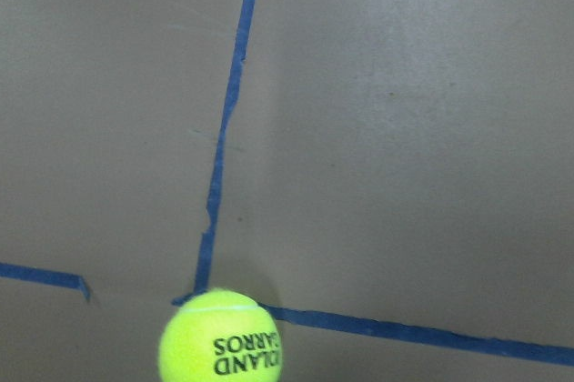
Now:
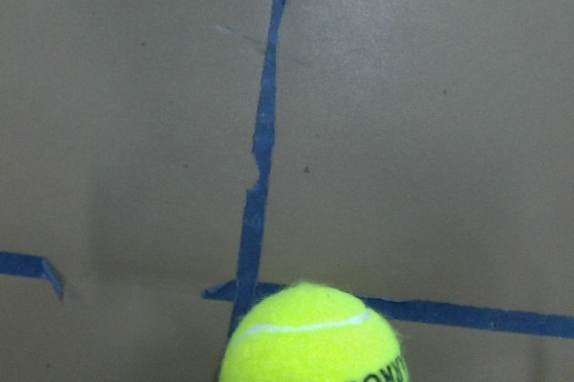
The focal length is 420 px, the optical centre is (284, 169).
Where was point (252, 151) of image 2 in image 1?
[206, 207]
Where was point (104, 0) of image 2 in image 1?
[124, 118]
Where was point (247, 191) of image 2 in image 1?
[202, 234]
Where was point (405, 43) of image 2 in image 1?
[307, 134]
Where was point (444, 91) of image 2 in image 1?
[333, 165]
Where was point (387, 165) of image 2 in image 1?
[293, 216]
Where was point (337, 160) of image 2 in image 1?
[261, 213]
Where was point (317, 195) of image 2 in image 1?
[246, 236]
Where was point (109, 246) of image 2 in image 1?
[117, 269]
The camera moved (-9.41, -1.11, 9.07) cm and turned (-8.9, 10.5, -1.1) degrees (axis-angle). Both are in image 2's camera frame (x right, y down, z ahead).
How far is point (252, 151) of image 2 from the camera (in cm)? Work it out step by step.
Match in image 1: (206, 207)
Lens distortion: small
Without the rotation = (206, 207) rotated by (8.9, -10.5, 1.1) degrees = (123, 139)
Shift in x = 123 - 252 = -129 px
Pixels from centre = 123 - 284 = -161 px
Depth = (focal length * move right - pixels from centre * move ahead) / shift = (420 * (-9.41) - (-161) * 9.07) / (-129) = (-3952.2 - (-1460.27)) / (-129) = -2491.93 / (-129) = 19.3 cm
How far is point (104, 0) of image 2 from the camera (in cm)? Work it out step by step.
Match in image 1: (124, 118)
Lens distortion: small
Without the rotation = (124, 118) rotated by (8.9, -10.5, 1.1) degrees = (22, 37)
Shift in x = 22 - 104 = -82 px
Pixels from centre = 22 - 284 = -262 px
Depth = (focal length * move right - pixels from centre * move ahead) / shift = (420 * (-9.41) - (-262) * 9.07) / (-82) = (-3952.2 - (-2376.34)) / (-82) = -1575.86 / (-82) = 19.2 cm
